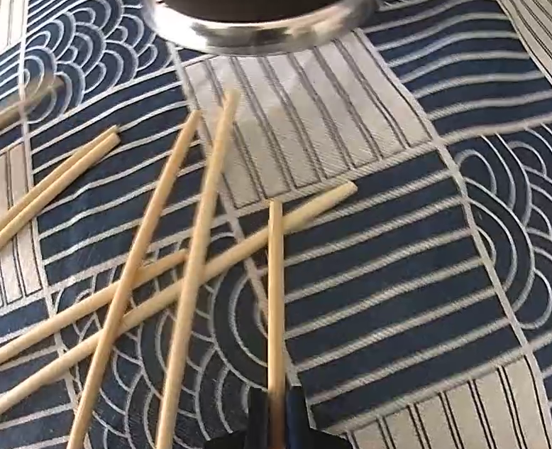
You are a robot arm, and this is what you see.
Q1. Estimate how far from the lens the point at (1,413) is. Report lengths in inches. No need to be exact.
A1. About 5 inches from the camera.

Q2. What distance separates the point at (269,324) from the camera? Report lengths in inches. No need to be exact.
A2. Around 5 inches.

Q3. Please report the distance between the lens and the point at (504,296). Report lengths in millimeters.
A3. It's 125 millimeters away.

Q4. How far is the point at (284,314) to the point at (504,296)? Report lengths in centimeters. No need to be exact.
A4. Looks like 7 centimeters.

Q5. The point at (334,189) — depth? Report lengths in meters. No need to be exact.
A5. Maybe 0.14 meters.

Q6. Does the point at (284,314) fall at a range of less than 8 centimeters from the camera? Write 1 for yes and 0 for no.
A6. 0

